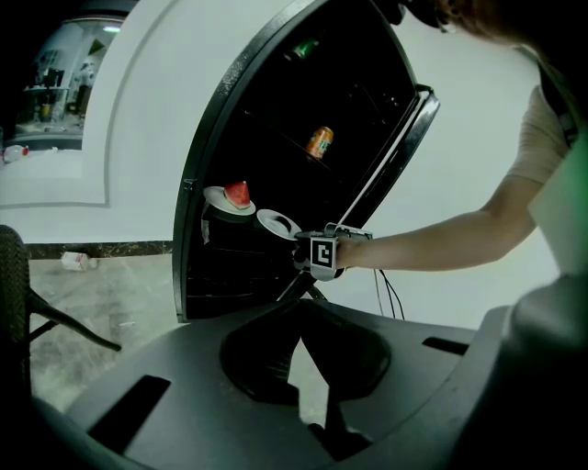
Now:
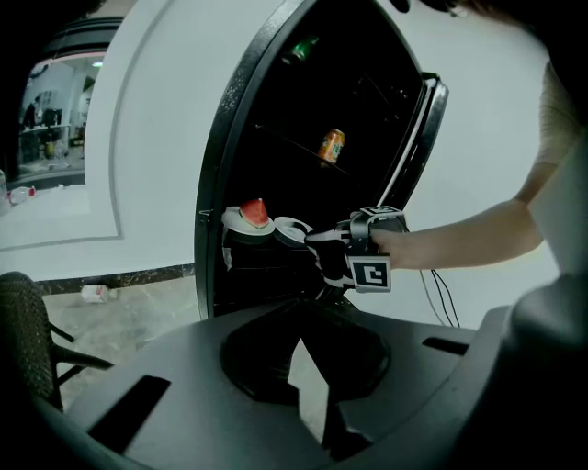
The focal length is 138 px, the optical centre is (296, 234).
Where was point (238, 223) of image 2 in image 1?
[220, 202]
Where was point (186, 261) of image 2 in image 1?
[168, 237]
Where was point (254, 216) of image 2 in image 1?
[236, 197]
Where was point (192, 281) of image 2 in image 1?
[170, 257]
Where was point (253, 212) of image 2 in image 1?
[236, 193]
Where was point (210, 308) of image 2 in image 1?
[183, 281]
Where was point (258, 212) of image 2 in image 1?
[241, 194]
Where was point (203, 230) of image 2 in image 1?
[184, 198]
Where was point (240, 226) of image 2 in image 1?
[222, 204]
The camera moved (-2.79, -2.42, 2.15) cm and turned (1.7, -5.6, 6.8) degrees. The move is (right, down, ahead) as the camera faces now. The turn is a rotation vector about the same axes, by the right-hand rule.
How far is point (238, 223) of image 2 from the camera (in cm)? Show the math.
Same point in image 1: (220, 202)
Lens distortion: too large to triangulate
Estimated depth ≈ 31.6 cm
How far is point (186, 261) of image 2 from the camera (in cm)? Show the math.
Same point in image 1: (168, 237)
Lens distortion: too large to triangulate
Estimated depth ≈ 52.6 cm
